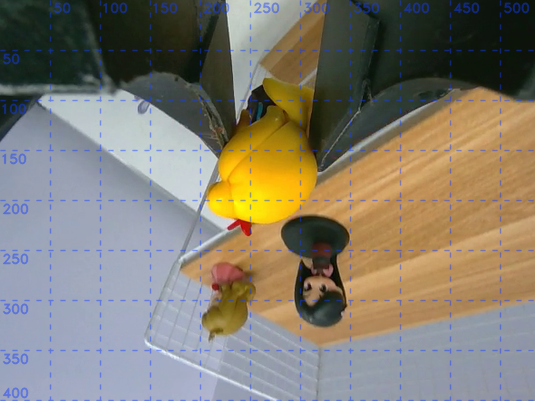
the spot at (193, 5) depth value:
7 centimetres
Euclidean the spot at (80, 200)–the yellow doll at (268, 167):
78 centimetres
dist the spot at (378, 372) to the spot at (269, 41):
49 centimetres
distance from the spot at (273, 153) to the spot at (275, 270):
19 centimetres
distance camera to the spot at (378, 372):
33 centimetres
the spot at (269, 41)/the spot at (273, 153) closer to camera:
the spot at (273, 153)
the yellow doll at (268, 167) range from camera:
12 centimetres
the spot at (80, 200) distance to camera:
78 centimetres
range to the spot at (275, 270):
29 centimetres
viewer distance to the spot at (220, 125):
10 centimetres
